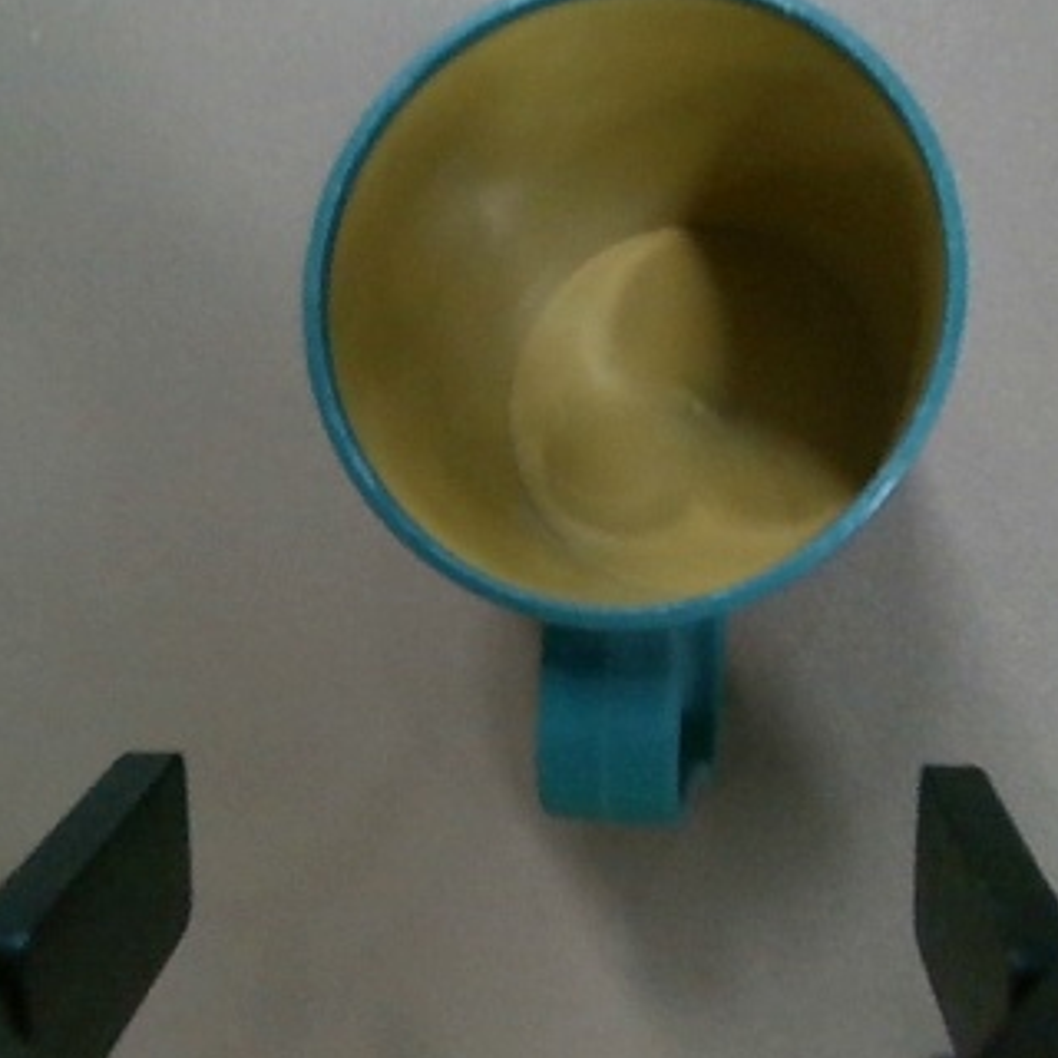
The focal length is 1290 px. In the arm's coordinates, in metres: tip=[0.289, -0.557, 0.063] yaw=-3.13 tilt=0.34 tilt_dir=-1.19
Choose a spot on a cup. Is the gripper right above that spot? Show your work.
Cup: pixel (636, 289)
Spot straight below the gripper: (568, 825)
Error right in the picture ≈ 0.003 m
Error up in the picture ≈ 0.092 m
Picture right, in the arm's axes = (cos(yaw), sin(yaw)) = (cos(-3.13), sin(-3.13)) = (-1.000, -0.012)
Picture up, in the arm's axes = (-sin(yaw), cos(yaw)) = (0.012, -1.000)
Move = error right * picture right + error up * picture up = 0.003 * (-1.000, -0.012) + 0.092 * (0.012, -1.000) = (-0.002, -0.092) m
New position = tip + move = (0.289, -0.557) + (-0.002, -0.092) = (0.287, -0.649) m
Distance to move = sqrt((-0.002)^2 + (-0.092)^2) = 0.092 m
Lined up (within 0.02 m)? 0.092 >= 0.02, so no
